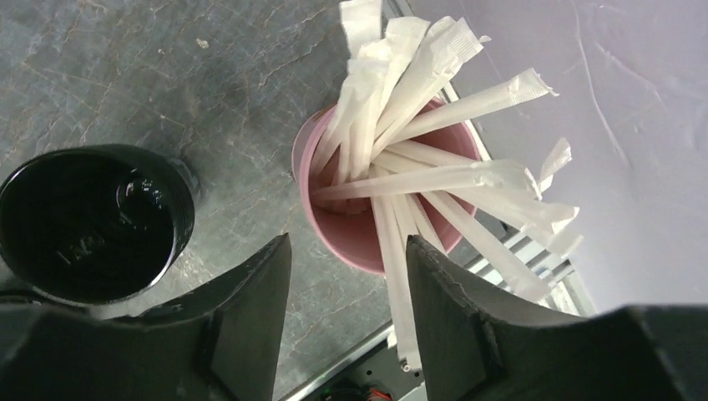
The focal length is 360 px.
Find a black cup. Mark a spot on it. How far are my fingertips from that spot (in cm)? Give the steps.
Where the fingertips would meet: pixel (348, 242), depth ~ 15.0 cm
Black cup: pixel (97, 200), depth ~ 24.6 cm
Ahead = object depth - fingertip depth = 24.6 - 15.0 = 9.6 cm
Right of the fingertips ~ -17.4 cm
Down from the fingertips ~ -1.7 cm
Total distance = sqrt(ahead**2 + right**2 + down**2) = sqrt(9.6**2 + (-17.4)**2 + (-1.7)**2) = 19.9 cm
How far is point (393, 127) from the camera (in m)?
0.195
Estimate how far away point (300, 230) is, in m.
0.354
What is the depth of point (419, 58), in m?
0.145
